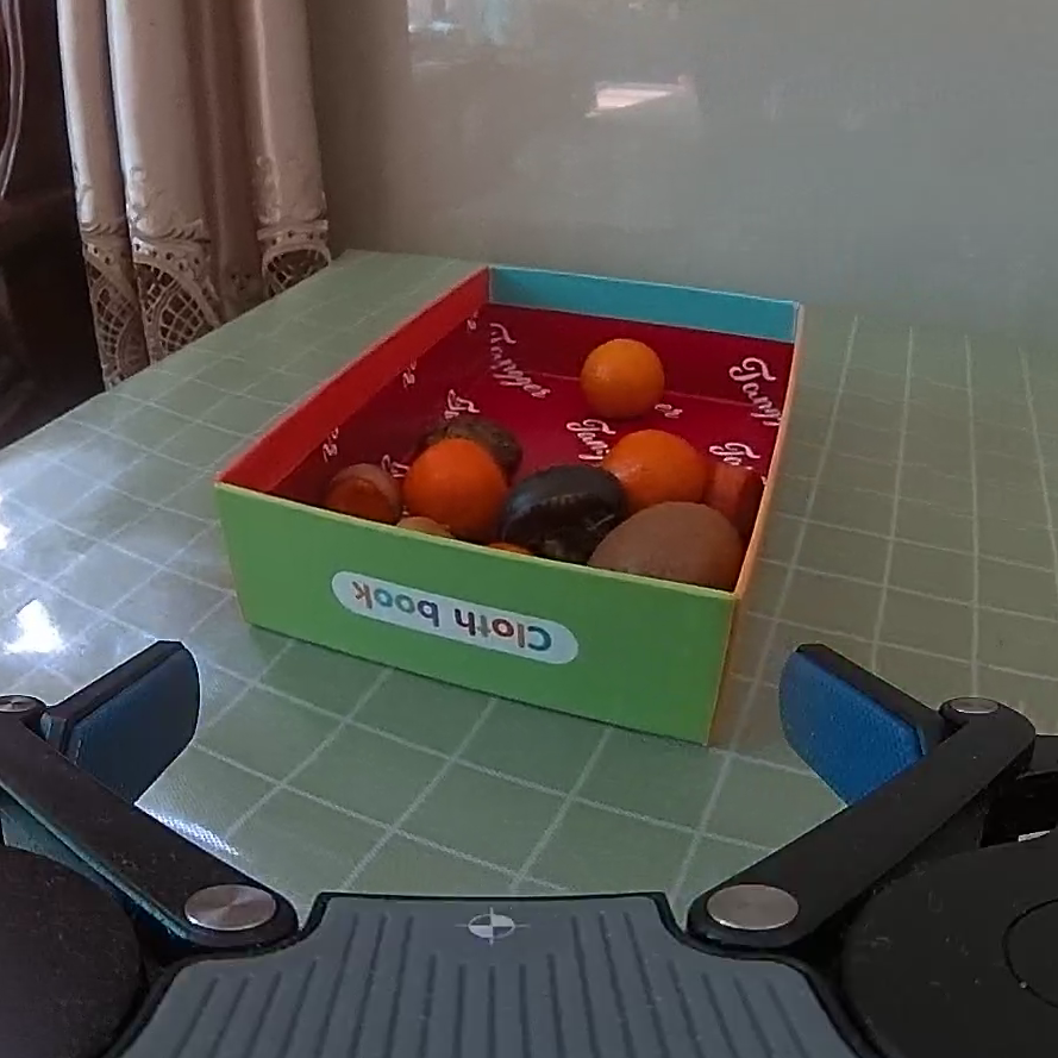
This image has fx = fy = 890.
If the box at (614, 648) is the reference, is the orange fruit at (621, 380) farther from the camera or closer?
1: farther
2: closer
1
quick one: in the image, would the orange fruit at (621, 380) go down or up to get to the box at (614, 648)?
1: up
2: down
2
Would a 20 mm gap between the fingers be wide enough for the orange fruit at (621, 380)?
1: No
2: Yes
1
